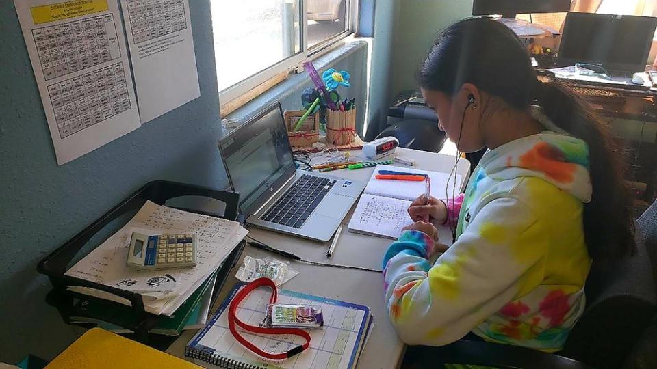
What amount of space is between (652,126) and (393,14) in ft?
6.02

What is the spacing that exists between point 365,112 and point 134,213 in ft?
6.61

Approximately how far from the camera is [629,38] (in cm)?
276

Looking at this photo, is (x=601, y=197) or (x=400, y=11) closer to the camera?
(x=601, y=197)

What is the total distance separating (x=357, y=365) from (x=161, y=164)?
620 mm

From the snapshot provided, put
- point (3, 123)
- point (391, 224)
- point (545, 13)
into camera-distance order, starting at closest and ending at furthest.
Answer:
point (3, 123), point (391, 224), point (545, 13)

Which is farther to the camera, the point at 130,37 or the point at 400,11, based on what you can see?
the point at 400,11

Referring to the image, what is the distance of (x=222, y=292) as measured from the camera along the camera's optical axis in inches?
38.8

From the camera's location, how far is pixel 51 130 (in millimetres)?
812

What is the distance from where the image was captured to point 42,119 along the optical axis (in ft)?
2.62

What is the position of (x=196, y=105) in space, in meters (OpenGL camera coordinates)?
(-0.32, 0.19, -1.20)

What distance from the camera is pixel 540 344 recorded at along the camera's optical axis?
1.00m

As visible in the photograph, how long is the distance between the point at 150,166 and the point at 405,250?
581mm

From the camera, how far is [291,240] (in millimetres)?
1163

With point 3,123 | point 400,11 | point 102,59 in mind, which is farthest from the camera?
point 400,11

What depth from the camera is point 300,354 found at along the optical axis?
811 mm

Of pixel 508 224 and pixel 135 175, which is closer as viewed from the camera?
pixel 508 224

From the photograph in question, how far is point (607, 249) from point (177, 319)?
0.81 metres

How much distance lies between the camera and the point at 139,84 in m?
0.99

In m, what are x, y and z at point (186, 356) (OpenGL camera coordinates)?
(-0.24, -0.29, -0.83)

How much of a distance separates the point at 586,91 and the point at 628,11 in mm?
730

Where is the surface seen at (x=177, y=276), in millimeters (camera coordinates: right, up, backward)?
(-264, -161, -854)

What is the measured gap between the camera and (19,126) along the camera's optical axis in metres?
0.76
